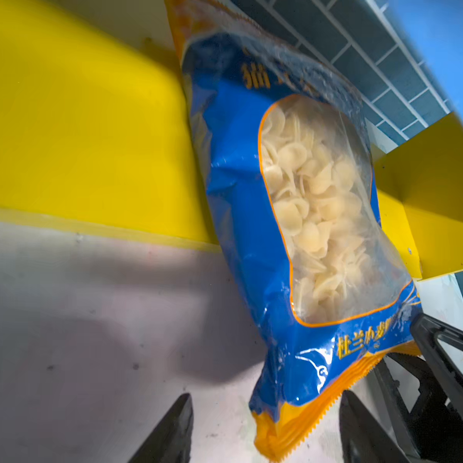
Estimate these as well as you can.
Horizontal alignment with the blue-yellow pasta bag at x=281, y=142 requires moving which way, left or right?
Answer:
right
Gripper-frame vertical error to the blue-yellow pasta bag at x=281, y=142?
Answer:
up: 74 millimeters
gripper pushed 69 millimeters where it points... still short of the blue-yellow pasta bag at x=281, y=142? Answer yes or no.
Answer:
yes
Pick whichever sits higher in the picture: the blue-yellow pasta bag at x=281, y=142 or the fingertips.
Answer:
the blue-yellow pasta bag at x=281, y=142
